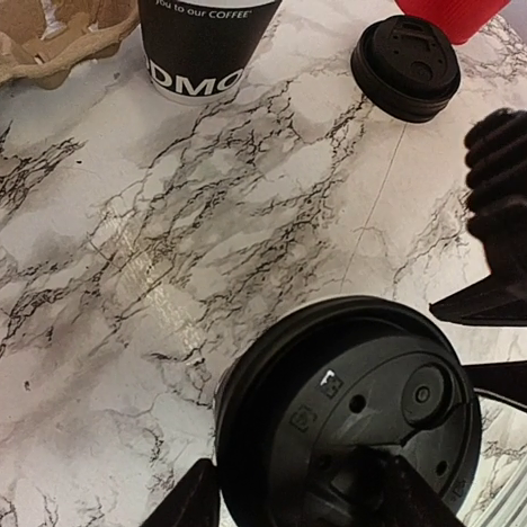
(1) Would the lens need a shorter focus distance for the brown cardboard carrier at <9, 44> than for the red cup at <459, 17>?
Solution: yes
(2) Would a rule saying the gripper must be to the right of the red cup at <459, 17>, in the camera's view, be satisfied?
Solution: no
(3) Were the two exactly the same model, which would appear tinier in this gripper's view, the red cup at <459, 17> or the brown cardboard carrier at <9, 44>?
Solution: the red cup
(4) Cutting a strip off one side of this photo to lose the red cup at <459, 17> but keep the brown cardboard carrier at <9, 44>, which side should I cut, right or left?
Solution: right
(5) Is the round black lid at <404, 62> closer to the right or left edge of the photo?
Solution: right
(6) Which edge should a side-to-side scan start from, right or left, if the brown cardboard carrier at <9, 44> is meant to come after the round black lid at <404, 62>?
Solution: right
